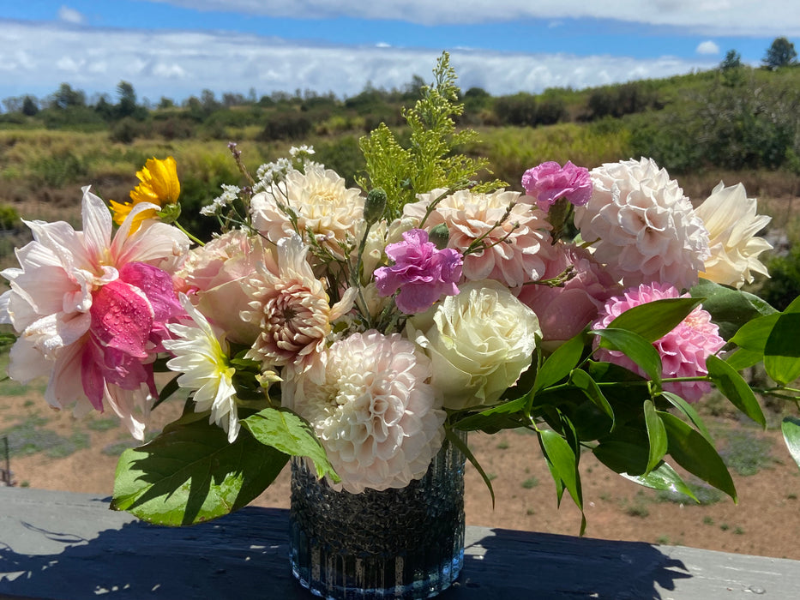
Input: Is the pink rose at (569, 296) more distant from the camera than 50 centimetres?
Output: yes
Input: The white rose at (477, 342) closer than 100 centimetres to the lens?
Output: yes
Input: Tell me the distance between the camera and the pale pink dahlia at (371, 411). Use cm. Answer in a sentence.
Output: It's 60.2 centimetres away.
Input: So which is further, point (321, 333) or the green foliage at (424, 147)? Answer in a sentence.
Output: The more distant is the green foliage at (424, 147).
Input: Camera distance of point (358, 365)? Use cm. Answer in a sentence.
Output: I'd say 60.1 centimetres.
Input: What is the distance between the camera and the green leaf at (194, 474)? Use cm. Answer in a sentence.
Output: Its depth is about 63.6 centimetres.
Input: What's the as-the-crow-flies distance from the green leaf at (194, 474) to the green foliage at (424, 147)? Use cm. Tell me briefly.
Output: About 24.6 centimetres, straight-line.
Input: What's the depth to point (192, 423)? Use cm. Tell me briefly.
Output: 65.0 centimetres, roughly.
